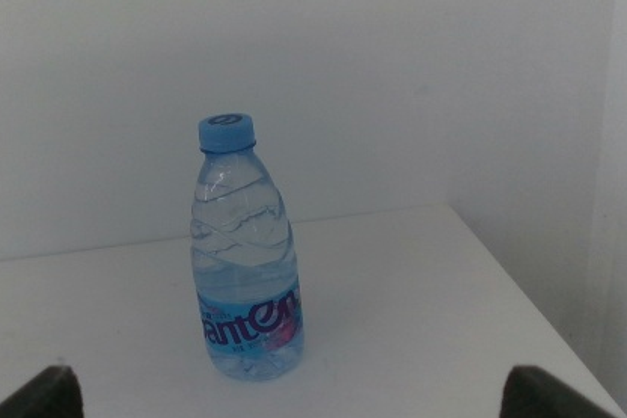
Question: What distance separates the bottle at 243,243 from the blue cap at 226,130, in centimetres? No need to be exact.
Answer: Just about 7cm.

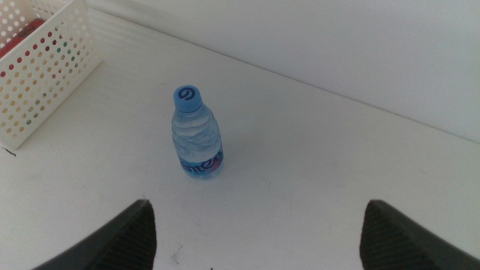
Question: What distance separates the blue cap at 187,98 from the bottle at 196,131, in centimetres? No need to be exact.
Answer: Just about 5cm.

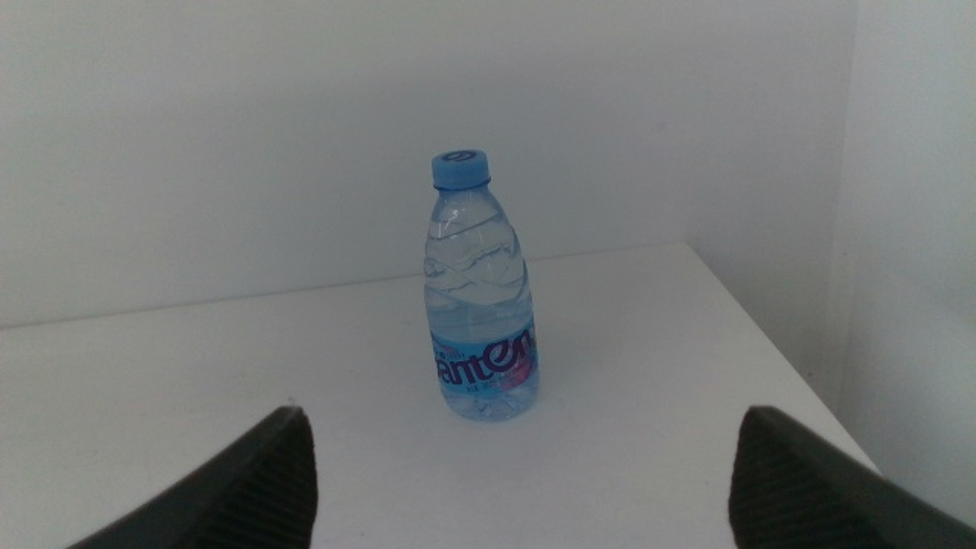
Question: What distance separates the blue cap at 459,166 from the bottle at 476,288, in centimetres? No need to be exact.
Answer: Just about 7cm.

